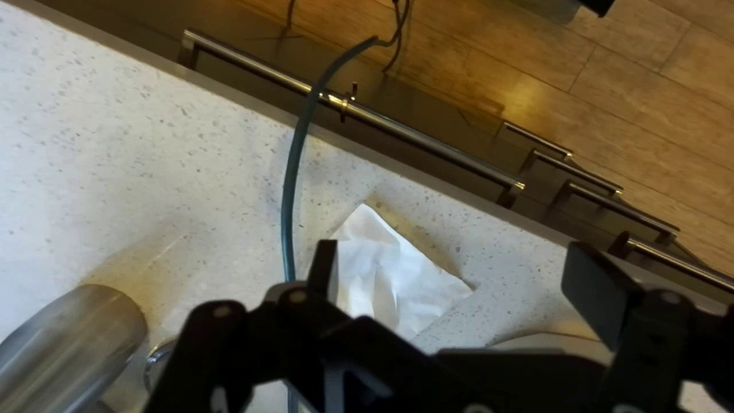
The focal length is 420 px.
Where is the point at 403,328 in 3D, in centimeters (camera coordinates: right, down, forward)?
(2.9, 10.4, 36.4)

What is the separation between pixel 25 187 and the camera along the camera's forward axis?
0.337 metres

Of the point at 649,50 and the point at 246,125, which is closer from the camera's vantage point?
the point at 246,125

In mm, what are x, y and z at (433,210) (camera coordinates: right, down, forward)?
(49, 2, 325)

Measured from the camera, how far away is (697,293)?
1.203 ft

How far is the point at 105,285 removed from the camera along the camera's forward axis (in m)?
0.371

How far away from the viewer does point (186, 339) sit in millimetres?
97

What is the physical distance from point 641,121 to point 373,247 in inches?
45.05

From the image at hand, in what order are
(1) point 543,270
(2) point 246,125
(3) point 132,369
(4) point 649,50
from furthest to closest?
(4) point 649,50, (3) point 132,369, (1) point 543,270, (2) point 246,125

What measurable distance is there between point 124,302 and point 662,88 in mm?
1307

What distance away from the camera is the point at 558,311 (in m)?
0.355

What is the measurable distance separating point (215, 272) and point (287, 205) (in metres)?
0.109

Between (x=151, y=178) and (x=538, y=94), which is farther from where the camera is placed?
(x=538, y=94)

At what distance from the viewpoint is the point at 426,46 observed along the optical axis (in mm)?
1119

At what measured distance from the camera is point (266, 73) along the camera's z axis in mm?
361

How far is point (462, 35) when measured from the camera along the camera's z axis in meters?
1.102

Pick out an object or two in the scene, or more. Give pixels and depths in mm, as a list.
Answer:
- tissue [396,269]: 341 mm

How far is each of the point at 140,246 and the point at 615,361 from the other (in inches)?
14.23
